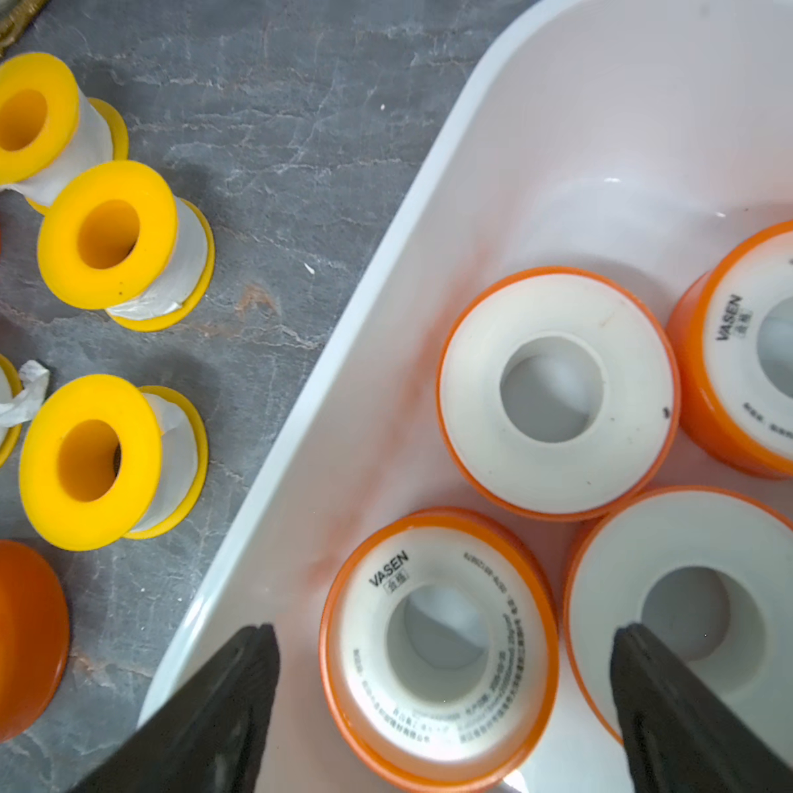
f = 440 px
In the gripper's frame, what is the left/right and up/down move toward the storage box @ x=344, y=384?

2.5 cm left, 4.2 cm up

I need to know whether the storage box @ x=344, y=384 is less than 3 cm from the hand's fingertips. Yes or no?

No

